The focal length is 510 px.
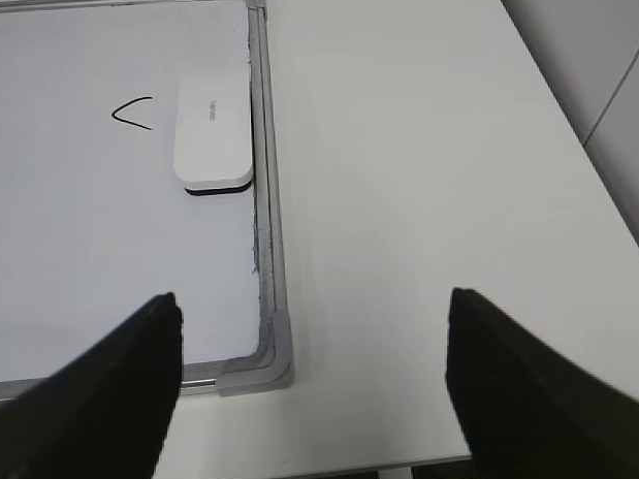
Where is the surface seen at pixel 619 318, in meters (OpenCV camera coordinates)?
(0.202, 0.053, 0.347)

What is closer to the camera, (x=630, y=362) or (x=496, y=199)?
(x=630, y=362)

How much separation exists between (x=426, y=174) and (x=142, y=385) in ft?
1.171

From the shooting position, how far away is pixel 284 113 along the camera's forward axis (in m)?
0.468

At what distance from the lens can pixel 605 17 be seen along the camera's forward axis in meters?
0.413

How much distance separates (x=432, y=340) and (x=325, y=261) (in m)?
0.094

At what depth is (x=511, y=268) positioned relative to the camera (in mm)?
370

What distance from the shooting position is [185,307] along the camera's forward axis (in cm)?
34.9

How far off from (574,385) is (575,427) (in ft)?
0.042

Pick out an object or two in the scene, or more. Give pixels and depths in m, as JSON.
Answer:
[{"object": "white table", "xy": [419, 197], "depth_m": 0.409}]

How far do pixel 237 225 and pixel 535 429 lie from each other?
0.321 meters

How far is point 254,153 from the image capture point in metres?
0.418

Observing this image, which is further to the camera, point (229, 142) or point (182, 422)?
point (229, 142)

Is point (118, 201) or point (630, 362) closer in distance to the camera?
point (630, 362)

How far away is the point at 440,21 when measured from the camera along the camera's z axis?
21.43 inches

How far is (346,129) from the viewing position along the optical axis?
0.454 m

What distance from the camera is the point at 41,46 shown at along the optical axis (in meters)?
0.517

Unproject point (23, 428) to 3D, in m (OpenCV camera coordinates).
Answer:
(-0.040, 0.026, 0.070)
